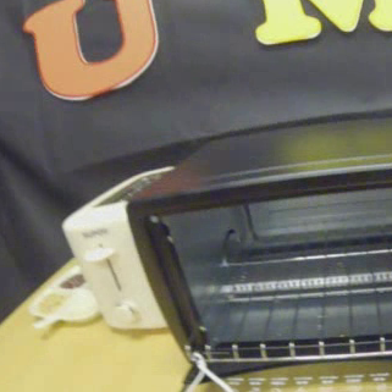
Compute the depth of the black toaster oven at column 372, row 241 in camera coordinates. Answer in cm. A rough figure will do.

40 centimeters

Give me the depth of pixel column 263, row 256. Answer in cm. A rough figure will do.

43 centimeters

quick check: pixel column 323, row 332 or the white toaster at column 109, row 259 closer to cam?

Pixel column 323, row 332

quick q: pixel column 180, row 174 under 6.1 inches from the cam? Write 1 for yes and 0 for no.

0

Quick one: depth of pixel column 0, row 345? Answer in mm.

484 millimeters

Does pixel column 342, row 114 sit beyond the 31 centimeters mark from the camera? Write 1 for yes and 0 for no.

1

